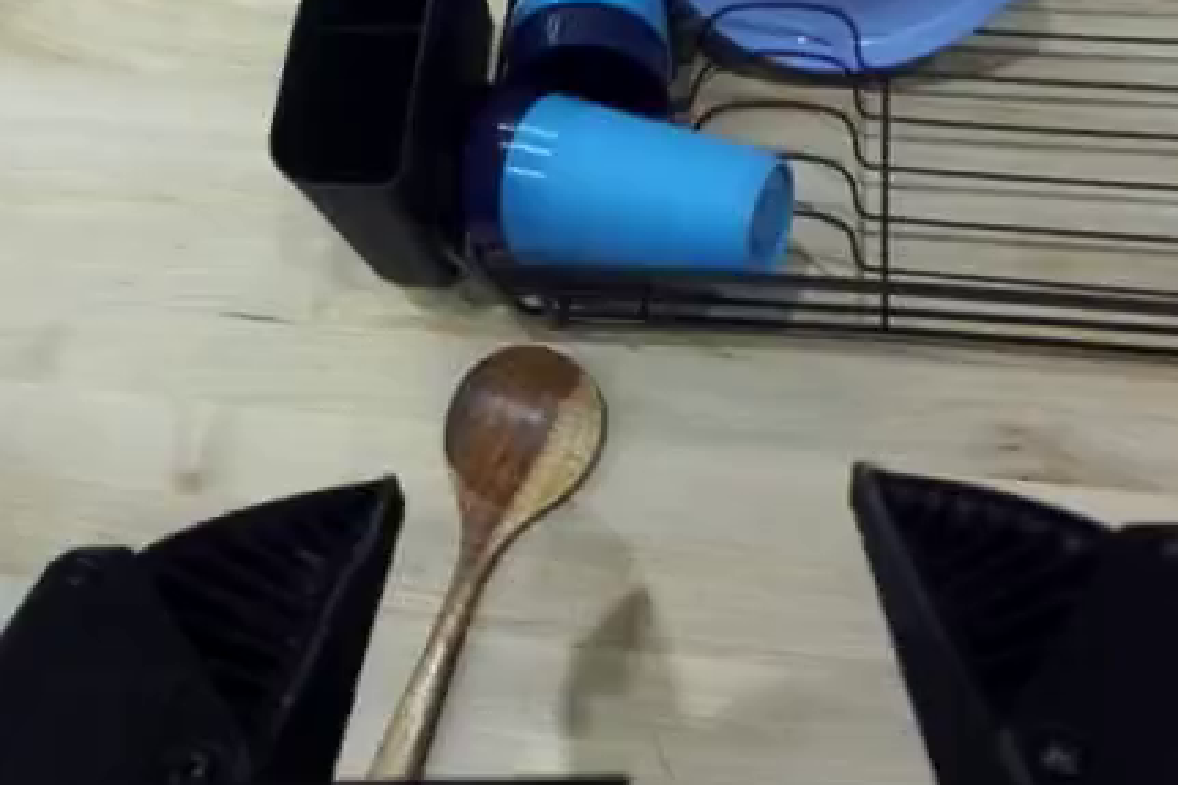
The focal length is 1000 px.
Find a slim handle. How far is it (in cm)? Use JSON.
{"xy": [411, 734], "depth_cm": 41.5}
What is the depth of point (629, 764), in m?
0.416
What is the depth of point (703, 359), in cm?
46.7
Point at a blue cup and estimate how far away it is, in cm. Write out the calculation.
Location: (605, 190)
Edges: (464, 174), (792, 194)
Size in the image = √((792 - 464)² + (194 - 174)²) = 329 px
Real size ≈ 13.1 cm
Depth = focal length · real size / size in the image = 1000 · 13.1 / 329 = 39.8 cm
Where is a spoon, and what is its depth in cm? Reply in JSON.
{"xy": [526, 422], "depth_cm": 44.7}
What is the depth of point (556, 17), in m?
0.420
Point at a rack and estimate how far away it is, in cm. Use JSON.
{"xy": [1113, 184], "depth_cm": 47.8}
